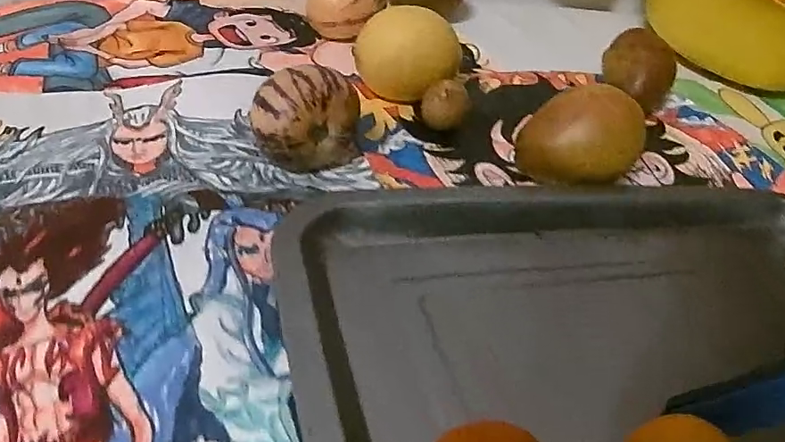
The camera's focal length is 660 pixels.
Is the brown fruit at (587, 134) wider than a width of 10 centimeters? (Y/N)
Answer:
N
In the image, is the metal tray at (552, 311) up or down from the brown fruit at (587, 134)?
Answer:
Down
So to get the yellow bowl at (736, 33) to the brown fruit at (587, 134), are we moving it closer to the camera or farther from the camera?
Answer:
Closer
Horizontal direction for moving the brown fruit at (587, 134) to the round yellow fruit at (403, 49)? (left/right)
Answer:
Left
